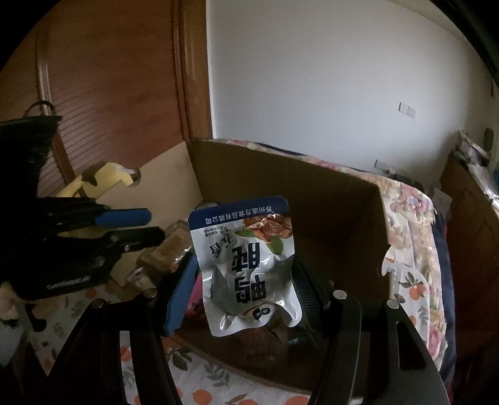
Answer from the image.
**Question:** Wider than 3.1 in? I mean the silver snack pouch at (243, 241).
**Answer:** No

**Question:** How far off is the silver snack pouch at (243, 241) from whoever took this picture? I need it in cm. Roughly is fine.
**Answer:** It's roughly 12 cm from the lens.

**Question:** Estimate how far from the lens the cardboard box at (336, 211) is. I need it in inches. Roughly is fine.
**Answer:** Somewhere near 10 in.

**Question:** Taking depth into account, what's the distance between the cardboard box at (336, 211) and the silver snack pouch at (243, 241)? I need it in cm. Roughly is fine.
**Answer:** They're about 19 cm apart.

